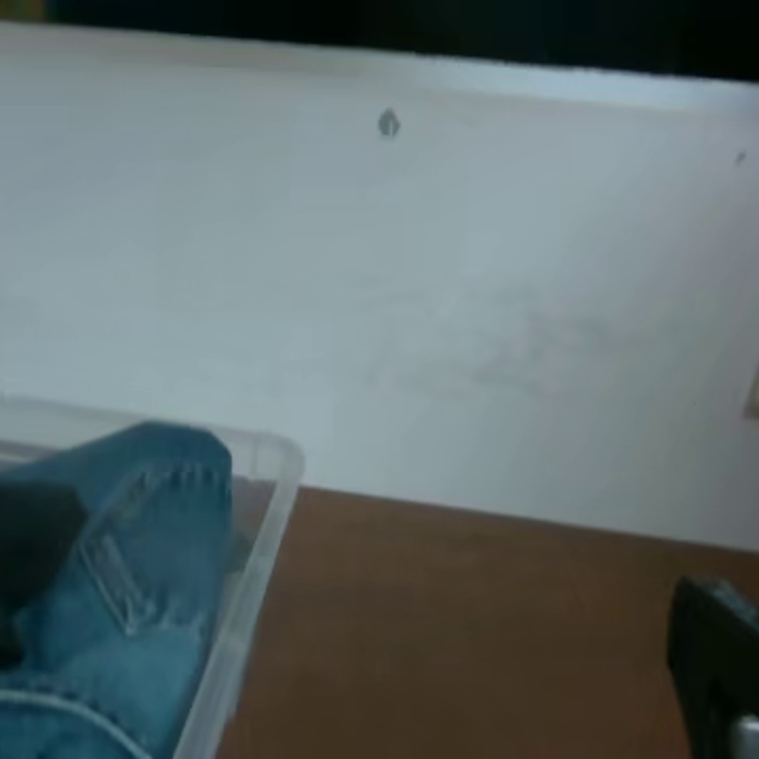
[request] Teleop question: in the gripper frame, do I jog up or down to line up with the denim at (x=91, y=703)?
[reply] Down.
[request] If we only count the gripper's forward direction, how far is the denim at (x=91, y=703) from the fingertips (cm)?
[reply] 6.6 cm.
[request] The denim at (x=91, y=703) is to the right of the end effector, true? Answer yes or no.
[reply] No.
